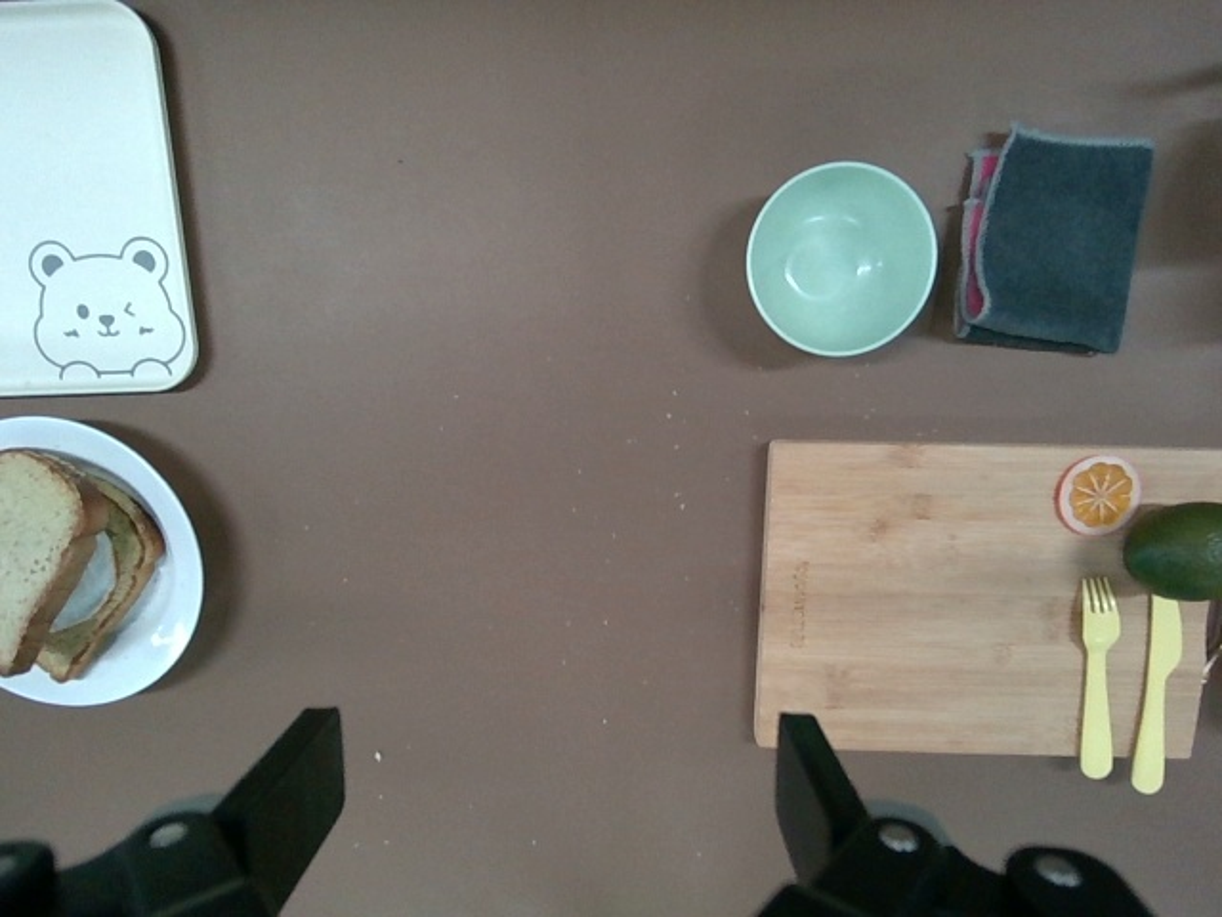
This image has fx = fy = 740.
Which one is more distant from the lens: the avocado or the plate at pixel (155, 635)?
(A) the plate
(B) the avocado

A

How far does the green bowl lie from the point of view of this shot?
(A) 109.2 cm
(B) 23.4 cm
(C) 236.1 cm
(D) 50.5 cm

D

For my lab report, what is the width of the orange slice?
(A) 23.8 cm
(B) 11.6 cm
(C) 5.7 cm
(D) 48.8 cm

C

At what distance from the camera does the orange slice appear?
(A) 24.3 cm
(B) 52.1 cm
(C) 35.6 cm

B

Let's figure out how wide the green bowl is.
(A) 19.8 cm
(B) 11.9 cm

B

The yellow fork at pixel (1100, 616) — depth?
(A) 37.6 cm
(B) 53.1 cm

B

